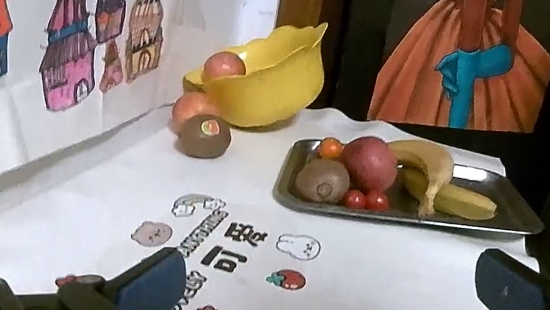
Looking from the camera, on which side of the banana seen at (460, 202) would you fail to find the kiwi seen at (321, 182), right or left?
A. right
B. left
A. right
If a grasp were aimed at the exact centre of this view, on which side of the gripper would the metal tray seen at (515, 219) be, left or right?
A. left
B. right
B. right
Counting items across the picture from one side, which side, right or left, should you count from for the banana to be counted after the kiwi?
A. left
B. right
A. left
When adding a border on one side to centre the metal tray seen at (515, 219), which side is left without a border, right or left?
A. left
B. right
A. left
